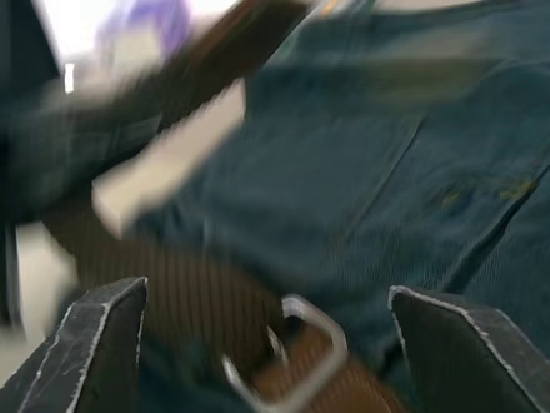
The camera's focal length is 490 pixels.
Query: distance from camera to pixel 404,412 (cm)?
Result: The camera is 14.6cm from pixel 404,412.
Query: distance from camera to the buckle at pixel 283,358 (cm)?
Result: The camera is 17.0cm from the buckle at pixel 283,358.
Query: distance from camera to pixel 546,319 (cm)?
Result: The camera is 18.0cm from pixel 546,319.
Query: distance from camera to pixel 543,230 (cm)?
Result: The camera is 21.2cm from pixel 543,230.
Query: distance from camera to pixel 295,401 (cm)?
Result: The camera is 15.7cm from pixel 295,401.
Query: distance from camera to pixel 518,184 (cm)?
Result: The camera is 24.4cm from pixel 518,184.
